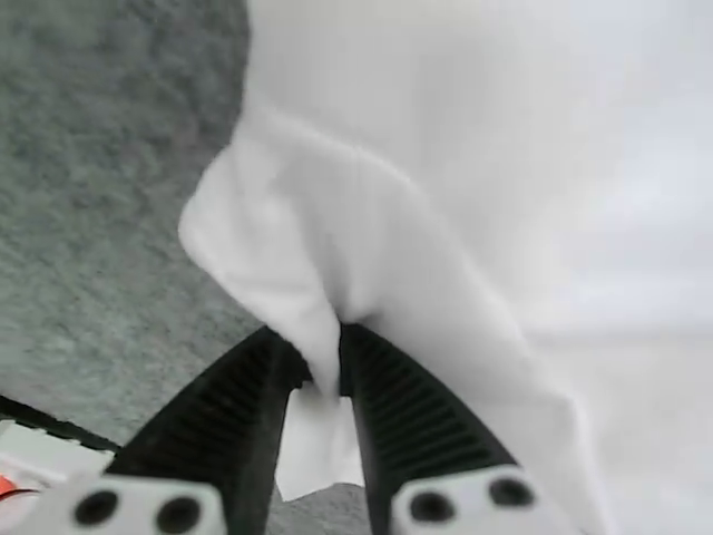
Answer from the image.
What depth would a depth sensor at the camera report for the surface at x=440, y=419? No need to be exact. -> The scene depth at the surface at x=440, y=419 is 0.09 m.
Can you tell me whether the surface at x=393, y=159 or the surface at x=148, y=377 is closer to the camera? -> Of the surface at x=393, y=159 and the surface at x=148, y=377, the one in front from the camera's view is the surface at x=393, y=159.
Which is the more distant of the surface at x=175, y=36 and the surface at x=227, y=207? -> Comparing the surface at x=227, y=207 and the surface at x=175, y=36, the more distant object is the surface at x=227, y=207.
Distance, the surface at x=148, y=377 to the surface at x=440, y=419? No need to be exact. -> The surface at x=148, y=377 and the surface at x=440, y=419 sit about 0.09 m from each other.
At what distance from the camera does the surface at x=563, y=52 appear? No need to be exact. -> The surface at x=563, y=52 is at a depth of 0.06 m.
If I drew a straight line from the surface at x=245, y=308 to the surface at x=175, y=36, how long would it be? No need to be exact. -> The distance of the surface at x=245, y=308 from the surface at x=175, y=36 is about 0.06 m.
